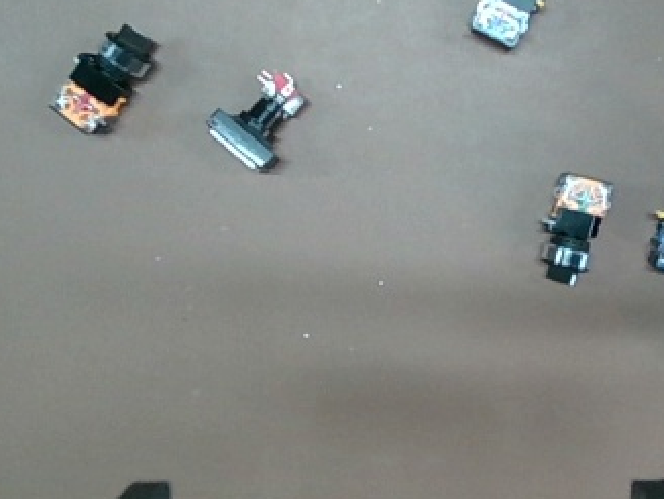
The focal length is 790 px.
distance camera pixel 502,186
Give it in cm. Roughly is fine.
Approx. 56 centimeters.
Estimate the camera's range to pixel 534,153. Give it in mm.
Approx. 555 millimeters.
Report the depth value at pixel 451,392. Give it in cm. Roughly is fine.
Approx. 59 centimeters.
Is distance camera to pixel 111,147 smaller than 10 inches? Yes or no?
No.
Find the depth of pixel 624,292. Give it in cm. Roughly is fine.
Approx. 56 centimeters.
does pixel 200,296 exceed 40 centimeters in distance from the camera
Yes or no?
Yes.
